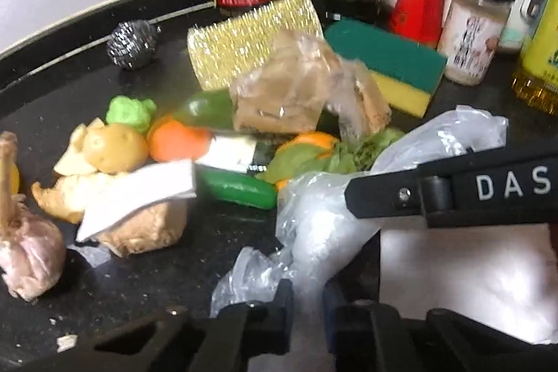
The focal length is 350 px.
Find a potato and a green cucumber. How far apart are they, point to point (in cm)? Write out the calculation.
Potato: at (115, 147), depth ≈ 20.6 cm
Green cucumber: at (236, 188), depth ≈ 20.9 cm
Offset across the image ≈ 8.7 cm
Depth offset = 20.9 - 20.6 = 0.3 cm
Distance = √(offset across the image² + depth offset²) = √(8.7² + 0.3²) = 8.7 cm
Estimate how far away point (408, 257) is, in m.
0.202
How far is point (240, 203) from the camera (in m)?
0.218
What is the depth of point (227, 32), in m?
0.255
